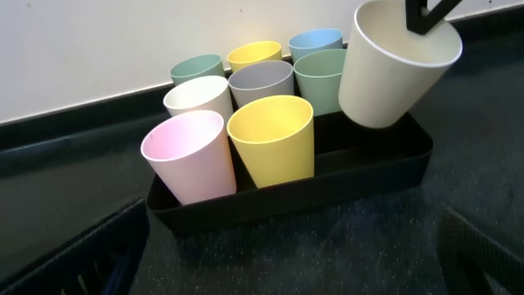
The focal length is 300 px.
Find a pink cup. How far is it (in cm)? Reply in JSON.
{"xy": [190, 155], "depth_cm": 24.6}
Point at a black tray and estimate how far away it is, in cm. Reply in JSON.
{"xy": [357, 178], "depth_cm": 26.5}
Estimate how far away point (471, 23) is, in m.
0.49
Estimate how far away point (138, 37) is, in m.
0.48
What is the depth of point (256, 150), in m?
0.25
